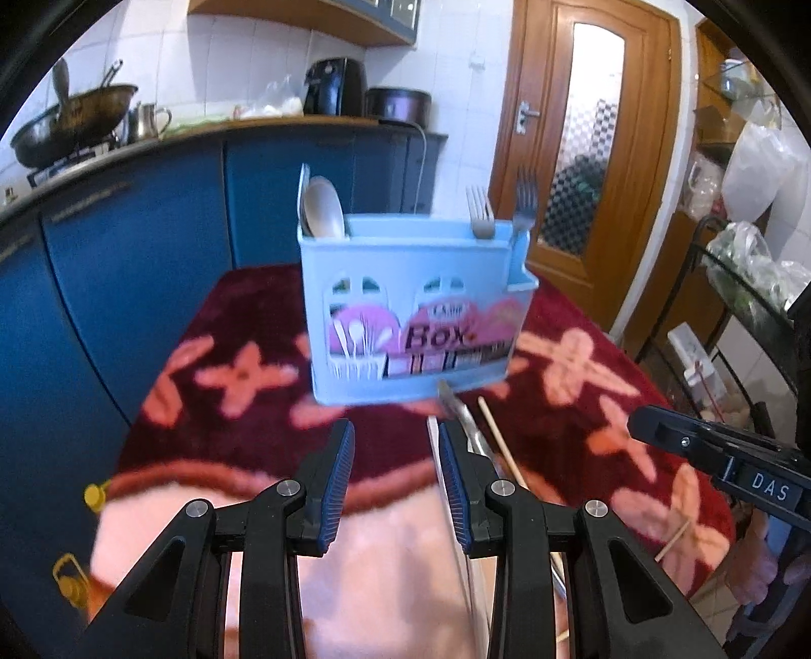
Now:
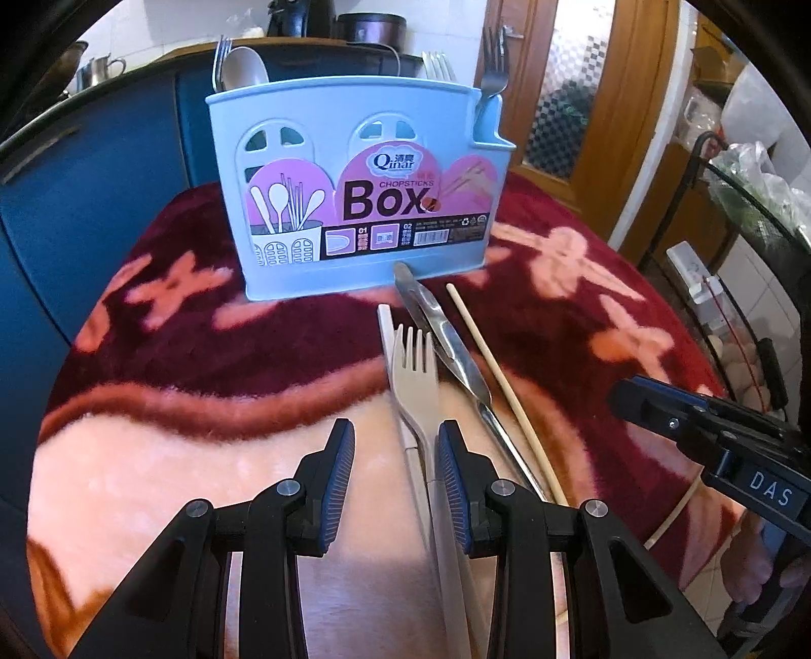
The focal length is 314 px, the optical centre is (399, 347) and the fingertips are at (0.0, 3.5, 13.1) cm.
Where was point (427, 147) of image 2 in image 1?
[472, 298]
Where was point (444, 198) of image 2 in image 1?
[481, 332]
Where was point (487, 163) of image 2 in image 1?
[516, 303]
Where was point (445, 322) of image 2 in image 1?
[476, 431]
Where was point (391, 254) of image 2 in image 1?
[436, 374]
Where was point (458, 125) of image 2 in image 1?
[497, 278]
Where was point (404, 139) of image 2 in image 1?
[456, 292]
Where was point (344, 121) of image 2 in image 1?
[412, 277]
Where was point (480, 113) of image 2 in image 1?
[512, 253]
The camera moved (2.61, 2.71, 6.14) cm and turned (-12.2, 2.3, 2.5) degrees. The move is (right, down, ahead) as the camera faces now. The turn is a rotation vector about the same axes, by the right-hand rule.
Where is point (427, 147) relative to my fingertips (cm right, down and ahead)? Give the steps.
Same point in image 1: (472, 298)
Lens distortion: too large to triangulate
Depth ≈ 15.2 cm
Right of the camera ≈ 1.6 cm
Down from the camera ≈ -11.4 cm
From the fingertips = (right, down, depth) − fingertips = (1.6, -11.4, 15.2) − (0.0, 3.5, 13.1) = (1.6, -14.9, 2.1) cm
Is that point where the fingertips would close? no
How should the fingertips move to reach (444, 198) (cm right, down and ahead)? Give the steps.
Same point in image 1: (481, 332)
Lens distortion: too large to triangulate
Depth ≈ 18.3 cm
Right of the camera ≈ 2.9 cm
Down from the camera ≈ -9.5 cm
From the fingertips = (right, down, depth) − fingertips = (2.9, -9.5, 18.3) − (0.0, 3.5, 13.1) = (2.9, -13.0, 5.2) cm
Is that point where the fingertips would close? no
